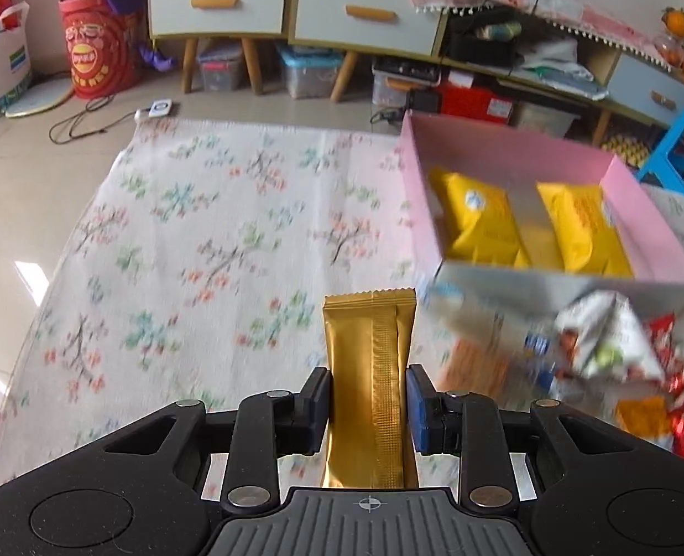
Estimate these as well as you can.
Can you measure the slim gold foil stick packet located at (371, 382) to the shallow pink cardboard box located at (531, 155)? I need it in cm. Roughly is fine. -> approx. 36 centimetres
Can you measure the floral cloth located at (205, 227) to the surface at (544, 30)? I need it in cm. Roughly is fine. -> approx. 113 centimetres
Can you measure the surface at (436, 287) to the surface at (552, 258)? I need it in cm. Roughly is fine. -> approx. 16 centimetres
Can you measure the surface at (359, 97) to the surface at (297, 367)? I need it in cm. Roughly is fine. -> approx. 108 centimetres
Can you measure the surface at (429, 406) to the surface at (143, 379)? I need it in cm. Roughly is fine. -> approx. 18 centimetres
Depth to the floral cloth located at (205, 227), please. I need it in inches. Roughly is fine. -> approx. 12 inches
